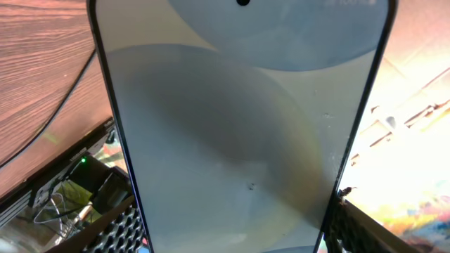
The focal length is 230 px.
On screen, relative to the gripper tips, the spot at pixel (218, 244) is lower.
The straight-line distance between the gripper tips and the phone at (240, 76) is 5.7 centimetres.
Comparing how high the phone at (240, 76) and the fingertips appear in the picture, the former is higher.
